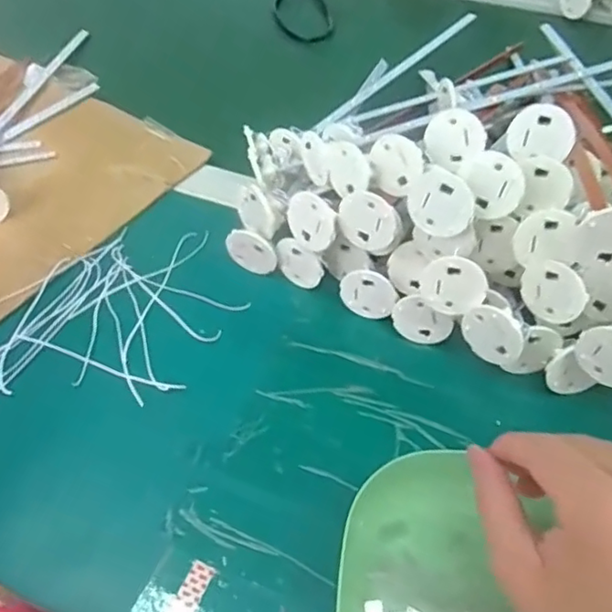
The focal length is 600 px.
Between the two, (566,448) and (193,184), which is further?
(193,184)

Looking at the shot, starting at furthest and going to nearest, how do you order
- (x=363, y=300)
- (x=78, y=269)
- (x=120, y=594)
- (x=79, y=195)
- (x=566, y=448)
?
1. (x=79, y=195)
2. (x=78, y=269)
3. (x=363, y=300)
4. (x=120, y=594)
5. (x=566, y=448)

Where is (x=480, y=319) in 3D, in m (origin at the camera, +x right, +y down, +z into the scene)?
(0.102, 0.008, 0.348)

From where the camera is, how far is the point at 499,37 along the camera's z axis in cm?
68.6

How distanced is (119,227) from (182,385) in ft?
0.53

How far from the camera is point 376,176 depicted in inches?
15.41

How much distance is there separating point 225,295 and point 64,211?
16.6 centimetres

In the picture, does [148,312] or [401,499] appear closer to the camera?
[401,499]

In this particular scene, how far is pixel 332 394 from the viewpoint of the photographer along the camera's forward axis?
376 mm

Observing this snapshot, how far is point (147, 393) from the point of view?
38.0cm

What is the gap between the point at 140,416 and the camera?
37.1 centimetres

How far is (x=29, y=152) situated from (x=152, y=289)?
20.7cm

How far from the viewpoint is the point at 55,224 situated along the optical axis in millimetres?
481

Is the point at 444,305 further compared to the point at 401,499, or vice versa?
the point at 444,305

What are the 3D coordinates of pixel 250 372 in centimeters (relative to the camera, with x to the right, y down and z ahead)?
(-3.6, 4.3, 38.8)

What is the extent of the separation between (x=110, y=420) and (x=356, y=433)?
153 mm

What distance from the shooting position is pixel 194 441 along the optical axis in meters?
0.36

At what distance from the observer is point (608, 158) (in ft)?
1.37

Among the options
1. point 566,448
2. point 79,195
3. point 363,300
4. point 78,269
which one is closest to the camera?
point 566,448

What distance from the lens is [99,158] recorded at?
20.85 inches

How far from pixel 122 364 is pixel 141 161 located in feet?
0.69

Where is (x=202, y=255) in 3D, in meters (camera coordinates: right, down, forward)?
(-0.078, -0.038, 0.453)

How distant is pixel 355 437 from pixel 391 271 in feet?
0.37
